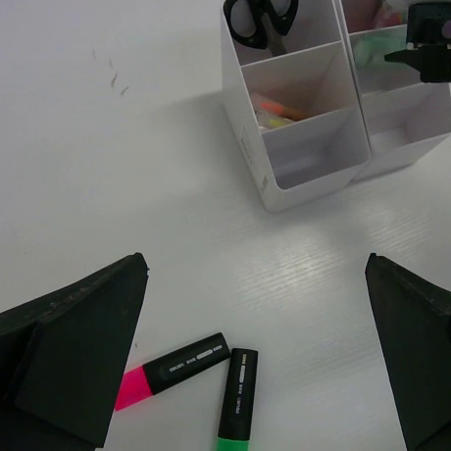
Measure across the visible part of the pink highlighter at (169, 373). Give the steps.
Actual span ≈ 2.6 cm
Edges: (161, 357), (174, 384)
Apparent span = √((174 − 161)² + (384 − 357)²) = 30 px
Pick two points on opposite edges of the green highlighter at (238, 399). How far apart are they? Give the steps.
Actual span ≈ 2.5 cm
Edges: (224, 398), (253, 402)
Apparent span = √((253 − 224)² + (402 − 398)²) = 29 px
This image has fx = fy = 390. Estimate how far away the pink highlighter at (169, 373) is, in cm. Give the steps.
Depth = focal length × actual span / apparent span = 390 × 2.6 / 30 = 33.8 cm
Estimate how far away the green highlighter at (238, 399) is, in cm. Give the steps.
Depth = focal length × actual span / apparent span = 390 × 2.5 / 29 = 33.6 cm
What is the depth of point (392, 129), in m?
0.44
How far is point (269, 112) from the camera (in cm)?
33.4
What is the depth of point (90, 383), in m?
0.10
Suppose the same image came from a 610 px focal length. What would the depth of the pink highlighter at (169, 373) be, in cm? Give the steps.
Depth = focal length × actual span / apparent span = 610 × 2.6 / 30 = 52.9 cm
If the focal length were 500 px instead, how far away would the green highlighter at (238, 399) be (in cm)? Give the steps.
Depth = focal length × actual span / apparent span = 500 × 2.5 / 29 = 43.1 cm
